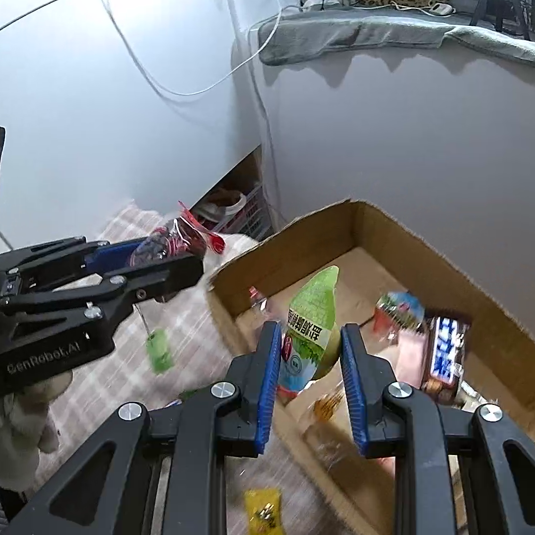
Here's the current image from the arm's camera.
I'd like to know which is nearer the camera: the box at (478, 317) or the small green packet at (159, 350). The box
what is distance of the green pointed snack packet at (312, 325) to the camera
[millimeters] 111mm
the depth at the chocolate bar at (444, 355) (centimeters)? 18.3cm
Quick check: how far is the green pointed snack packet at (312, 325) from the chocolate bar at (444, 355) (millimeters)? 123mm
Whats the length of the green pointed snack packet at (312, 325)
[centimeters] 4.7cm
